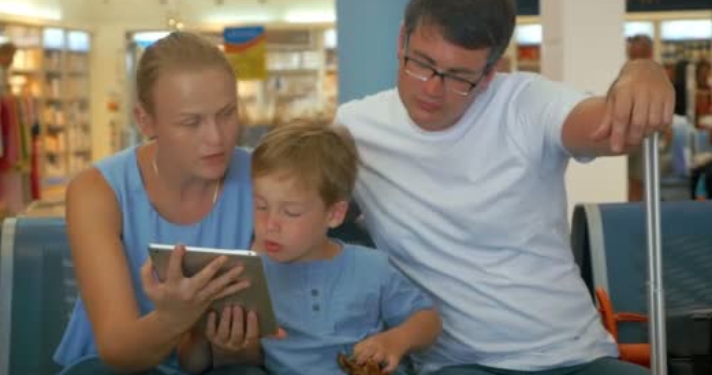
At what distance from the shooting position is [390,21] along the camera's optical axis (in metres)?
4.46

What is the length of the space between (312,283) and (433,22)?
56cm

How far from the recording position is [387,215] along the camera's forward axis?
2426 mm

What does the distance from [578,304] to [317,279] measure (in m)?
0.53

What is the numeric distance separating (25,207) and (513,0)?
11529mm

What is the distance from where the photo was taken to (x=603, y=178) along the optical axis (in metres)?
5.68

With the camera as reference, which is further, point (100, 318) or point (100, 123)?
point (100, 123)

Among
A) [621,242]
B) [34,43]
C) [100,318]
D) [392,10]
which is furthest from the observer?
[34,43]

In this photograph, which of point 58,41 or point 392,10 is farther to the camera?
point 58,41

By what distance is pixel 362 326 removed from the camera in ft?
7.53

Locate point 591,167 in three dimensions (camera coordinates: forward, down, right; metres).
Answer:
(5.65, -0.10, 1.13)

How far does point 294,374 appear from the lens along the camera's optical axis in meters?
2.26

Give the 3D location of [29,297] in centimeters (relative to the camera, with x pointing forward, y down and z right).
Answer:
(279, 26, -78)

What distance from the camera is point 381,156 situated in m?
2.45

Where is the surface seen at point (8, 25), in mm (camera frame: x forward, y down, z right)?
(17315, -2391, -5124)

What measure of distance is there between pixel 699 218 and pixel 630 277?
239 millimetres

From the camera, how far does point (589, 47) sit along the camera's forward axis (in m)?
5.42

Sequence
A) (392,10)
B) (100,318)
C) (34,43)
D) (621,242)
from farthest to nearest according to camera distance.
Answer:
1. (34,43)
2. (392,10)
3. (621,242)
4. (100,318)

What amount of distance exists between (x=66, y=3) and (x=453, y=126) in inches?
685

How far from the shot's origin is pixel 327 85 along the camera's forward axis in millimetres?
18613

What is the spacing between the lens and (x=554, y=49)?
5.59m

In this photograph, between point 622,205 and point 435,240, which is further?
point 622,205

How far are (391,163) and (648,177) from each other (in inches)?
26.1
